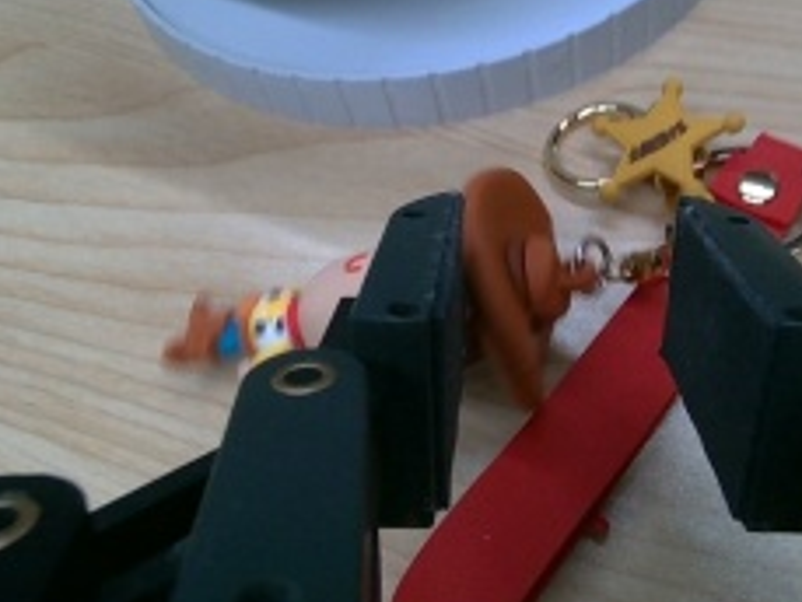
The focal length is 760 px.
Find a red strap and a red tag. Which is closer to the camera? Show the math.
Red strap: at (495, 551), depth ≈ 11.5 cm
Red tag: at (761, 180), depth ≈ 14.5 cm
Compare the depths: 11.5 < 14.5
Closer to the camera: red strap
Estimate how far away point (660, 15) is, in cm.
17.1
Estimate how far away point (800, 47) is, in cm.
17.1
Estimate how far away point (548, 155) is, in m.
0.160
